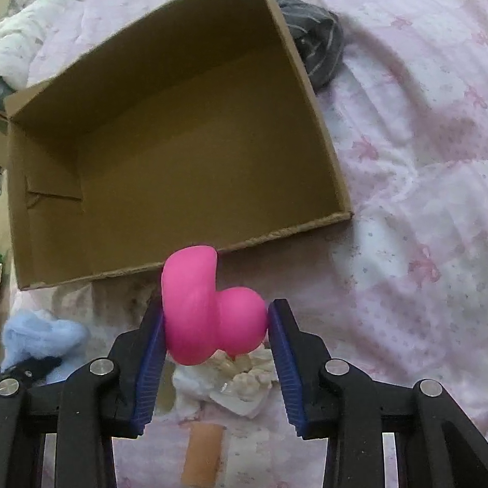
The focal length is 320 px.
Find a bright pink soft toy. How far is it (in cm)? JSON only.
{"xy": [207, 320], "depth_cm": 10.8}
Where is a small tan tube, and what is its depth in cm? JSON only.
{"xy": [201, 465], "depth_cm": 17.6}
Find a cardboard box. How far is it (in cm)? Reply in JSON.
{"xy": [184, 133], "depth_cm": 29.7}
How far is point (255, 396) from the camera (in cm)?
18.7
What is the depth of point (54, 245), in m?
0.302
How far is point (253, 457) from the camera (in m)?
0.174
